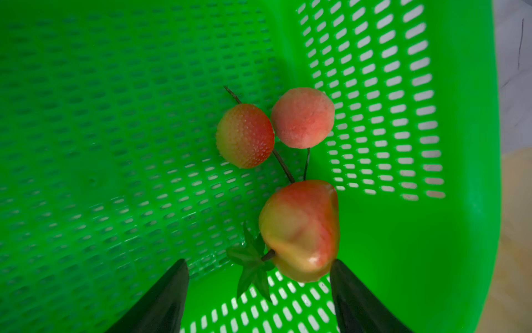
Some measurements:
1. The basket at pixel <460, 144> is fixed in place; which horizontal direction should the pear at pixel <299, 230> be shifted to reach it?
Right.
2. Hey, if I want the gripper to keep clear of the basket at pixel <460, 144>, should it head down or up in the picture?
Down.
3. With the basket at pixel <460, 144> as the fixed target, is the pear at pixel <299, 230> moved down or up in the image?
Up.
